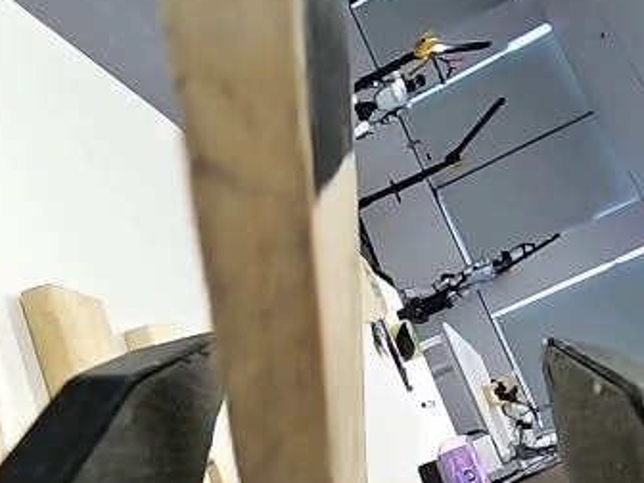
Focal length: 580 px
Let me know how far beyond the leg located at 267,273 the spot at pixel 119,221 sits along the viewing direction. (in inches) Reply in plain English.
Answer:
Around 15.2 inches deeper.
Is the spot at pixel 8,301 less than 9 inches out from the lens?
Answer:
No
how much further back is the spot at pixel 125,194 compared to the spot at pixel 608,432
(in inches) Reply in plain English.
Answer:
15.6 inches.
